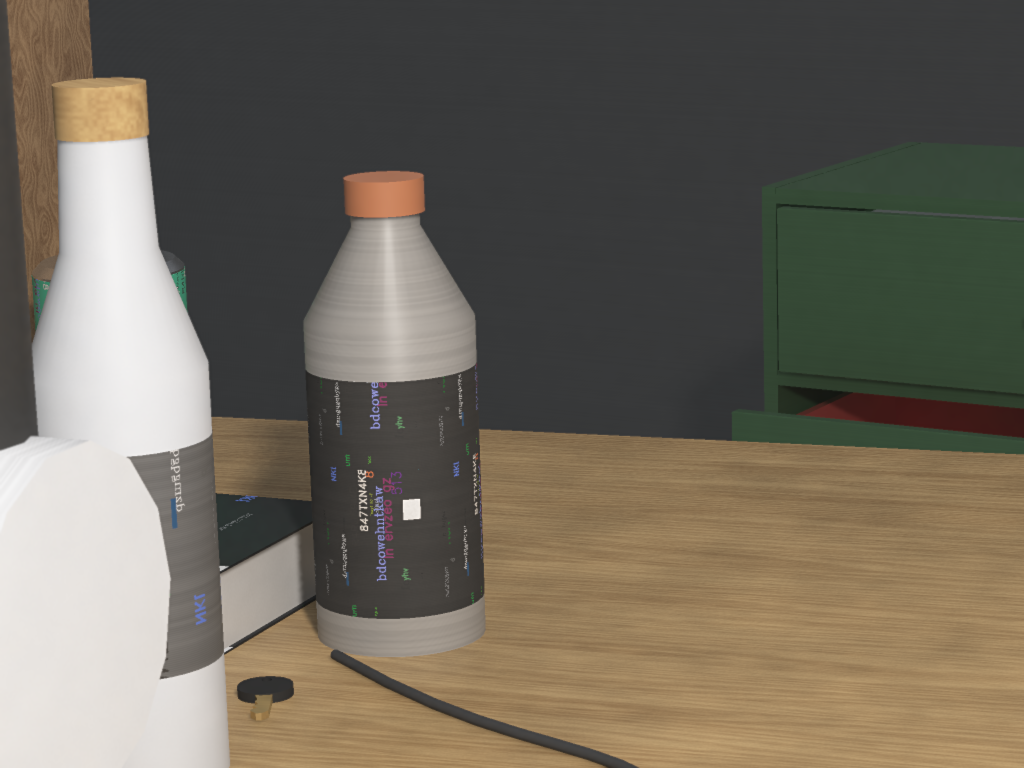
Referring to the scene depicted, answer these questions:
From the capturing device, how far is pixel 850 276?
2502 mm

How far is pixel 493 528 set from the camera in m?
1.25

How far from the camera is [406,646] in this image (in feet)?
3.51

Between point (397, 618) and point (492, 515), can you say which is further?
point (492, 515)

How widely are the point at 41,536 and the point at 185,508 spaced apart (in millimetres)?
298

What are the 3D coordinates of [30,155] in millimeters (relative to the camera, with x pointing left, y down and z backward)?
(223, -106, -1317)

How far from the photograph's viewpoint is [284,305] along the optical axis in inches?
204.90

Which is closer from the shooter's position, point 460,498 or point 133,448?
point 133,448

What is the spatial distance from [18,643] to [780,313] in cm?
196.6

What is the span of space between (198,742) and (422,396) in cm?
17.6

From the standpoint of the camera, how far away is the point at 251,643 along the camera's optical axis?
109.3cm

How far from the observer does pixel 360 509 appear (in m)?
1.06

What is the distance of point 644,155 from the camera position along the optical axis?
4744 millimetres

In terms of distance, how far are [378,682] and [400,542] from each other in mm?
56

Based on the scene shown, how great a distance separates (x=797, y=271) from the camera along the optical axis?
2.53m

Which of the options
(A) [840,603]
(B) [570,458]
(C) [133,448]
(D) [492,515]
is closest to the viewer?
(C) [133,448]

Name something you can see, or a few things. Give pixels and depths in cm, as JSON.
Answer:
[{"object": "bottle", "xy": [393, 435], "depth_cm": 105.2}]

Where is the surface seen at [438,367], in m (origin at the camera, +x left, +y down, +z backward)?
(0.027, -0.006, -1.053)
